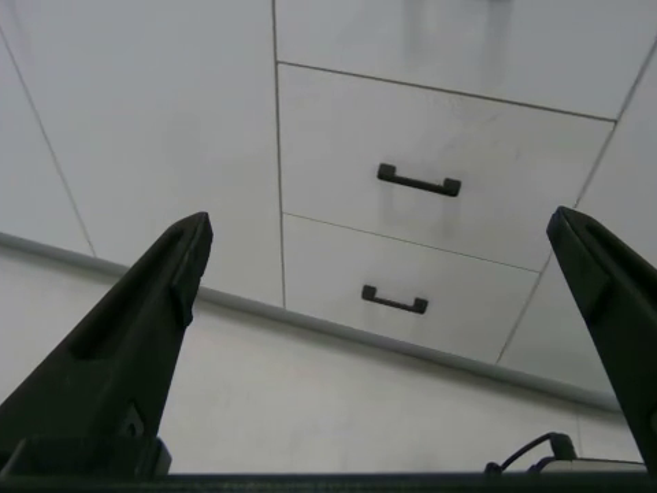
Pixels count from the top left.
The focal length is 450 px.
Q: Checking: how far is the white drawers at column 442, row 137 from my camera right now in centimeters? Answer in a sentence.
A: From the lens, the white drawers at column 442, row 137 is about 51.2 cm away.
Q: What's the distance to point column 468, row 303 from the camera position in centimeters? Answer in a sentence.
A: Relative to the camera, point column 468, row 303 sits at a depth of 65.0 cm.
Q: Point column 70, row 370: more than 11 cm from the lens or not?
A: no
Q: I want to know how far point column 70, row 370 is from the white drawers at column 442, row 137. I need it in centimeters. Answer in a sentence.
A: Taking depth into account, point column 70, row 370 and the white drawers at column 442, row 137 are 49.0 cm apart.
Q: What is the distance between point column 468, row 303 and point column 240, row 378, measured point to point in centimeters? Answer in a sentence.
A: The estimated distance from point column 240, row 378 to point column 468, row 303 is 41.9 cm.
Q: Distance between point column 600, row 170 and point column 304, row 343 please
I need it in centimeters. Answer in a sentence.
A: Between point column 600, row 170 and point column 304, row 343, the distance is 57.1 cm.
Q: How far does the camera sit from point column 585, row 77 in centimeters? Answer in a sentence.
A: Point column 585, row 77 appears at a camera distance of 42.8 cm.
